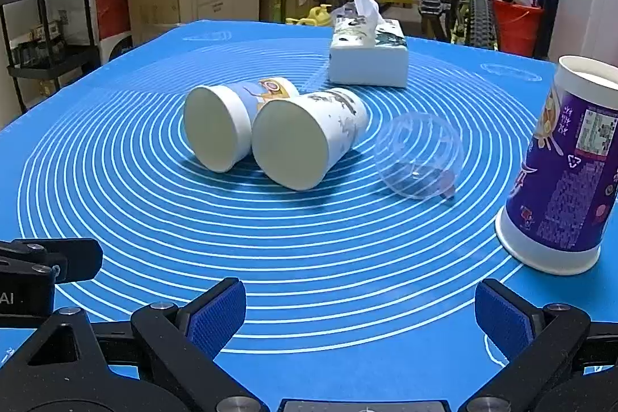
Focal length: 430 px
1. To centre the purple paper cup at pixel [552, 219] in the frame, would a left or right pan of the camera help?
Right.
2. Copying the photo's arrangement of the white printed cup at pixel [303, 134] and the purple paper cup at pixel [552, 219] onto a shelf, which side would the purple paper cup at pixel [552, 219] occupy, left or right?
Right.
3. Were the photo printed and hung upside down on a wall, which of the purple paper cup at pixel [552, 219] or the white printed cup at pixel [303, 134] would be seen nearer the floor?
The white printed cup.
